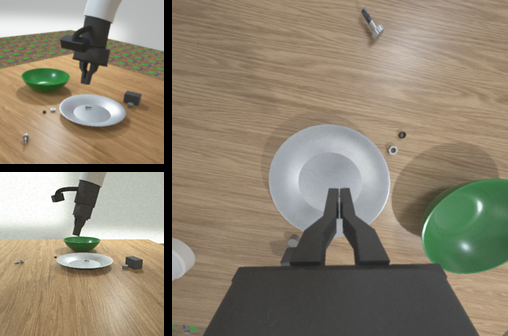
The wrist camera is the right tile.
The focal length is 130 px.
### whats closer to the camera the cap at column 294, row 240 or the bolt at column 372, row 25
The bolt.

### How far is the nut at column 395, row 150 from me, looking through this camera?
20.1 centimeters.

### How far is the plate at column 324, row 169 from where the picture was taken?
20.8 centimeters.

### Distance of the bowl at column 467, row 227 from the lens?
23.4 centimeters.

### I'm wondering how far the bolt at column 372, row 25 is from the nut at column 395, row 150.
15.9 centimeters.

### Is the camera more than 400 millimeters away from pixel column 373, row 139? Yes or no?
No.

